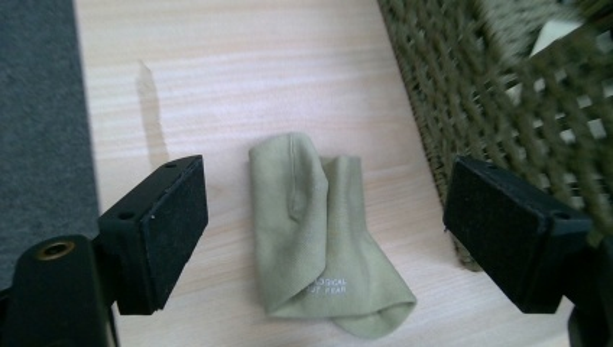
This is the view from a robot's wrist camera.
If I'm looking through this camera, how far away is the spot at pixel column 252, row 114? (in m) Reply in plain English.
Answer: Looking through the camera, the spot at pixel column 252, row 114 is about 0.181 m away.
Judging from the image, how far is the spot at pixel column 252, row 204 from the spot at pixel column 71, row 22? (in m) Reply in plain English.
Answer: A straight line from the spot at pixel column 252, row 204 to the spot at pixel column 71, row 22 would be 0.949 m long.
Which is nearer to us in this shot, the spot at pixel column 94, row 195 or the spot at pixel column 318, row 216? Reply in plain English.
Answer: In this photo, of the spot at pixel column 94, row 195 and the spot at pixel column 318, row 216, the one closer to the camera is the spot at pixel column 318, row 216.
depth check: the olive sock at pixel column 318, row 239 beyond the spot at pixel column 260, row 29?
Answer: no
Tell me how far into the scene the spot at pixel column 71, row 22 sits, measured from the camera. (in m) Reply in plain English.
Answer: The image puts the spot at pixel column 71, row 22 at a depth of 0.803 m.
What's the camera depth reading for the spot at pixel column 454, row 297? (in m) Reply in plain English.
Answer: Seen from the camera, the spot at pixel column 454, row 297 lies at a depth of 0.180 m.
